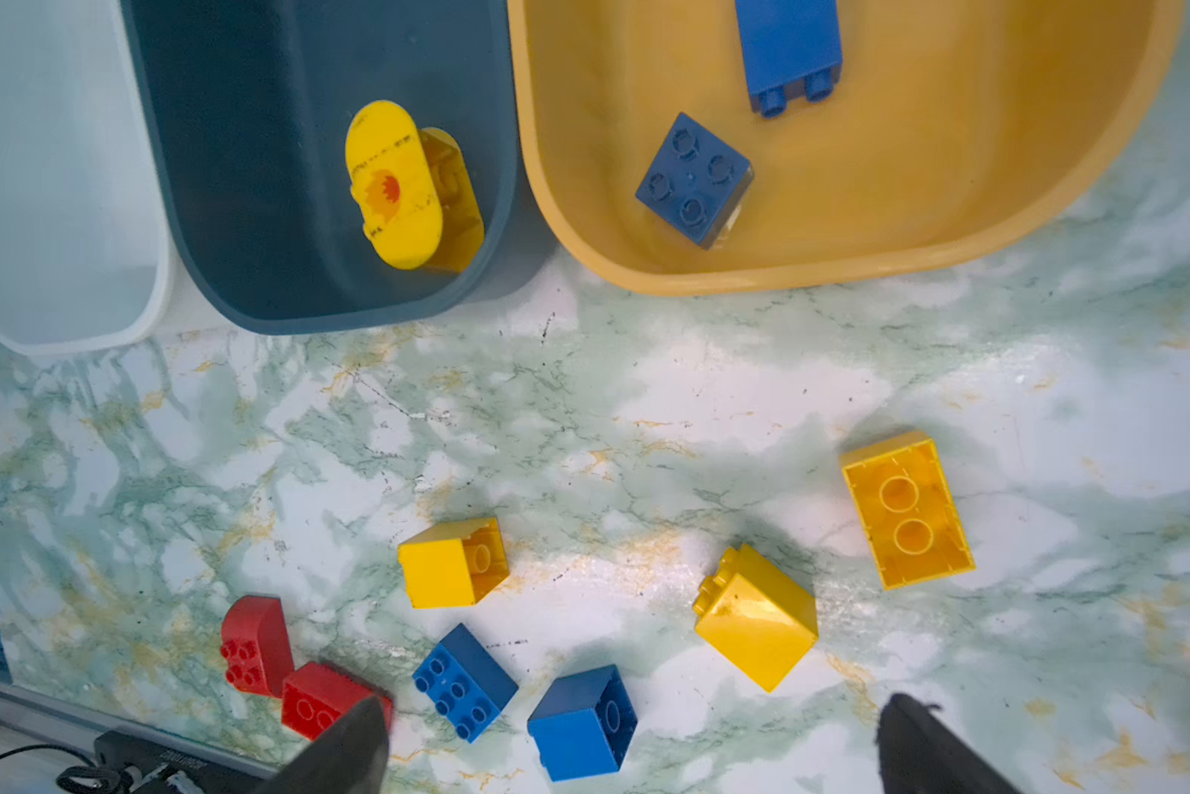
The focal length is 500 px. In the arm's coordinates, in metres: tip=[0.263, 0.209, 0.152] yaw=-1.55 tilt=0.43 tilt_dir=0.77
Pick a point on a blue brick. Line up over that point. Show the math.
Blue brick: pixel (698, 179)
Spot straight below the gripper: (715, 508)
Error right in the picture ~ -0.006 m
Error up in the picture ~ 0.124 m
Picture right, in the arm's axes = (cos(yaw), sin(yaw)) = (cos(-1.55), sin(-1.55)) = (0.021, -1.000)
Picture up, in the arm's axes = (-sin(yaw), cos(yaw)) = (1.000, 0.021)
Move = error right * picture right + error up * picture up = -0.006 * (0.021, -1.000) + 0.124 * (1.000, 0.021) = (0.124, 0.009) m
Target = tip + move = (0.263, 0.209) + (0.124, 0.009) = (0.387, 0.218) m
Distance to move = sqrt(0.124**2 + 0.009**2) = 0.124 m
Lined up before the move (within 0.02 m)? 0.124 >= 0.02, so no
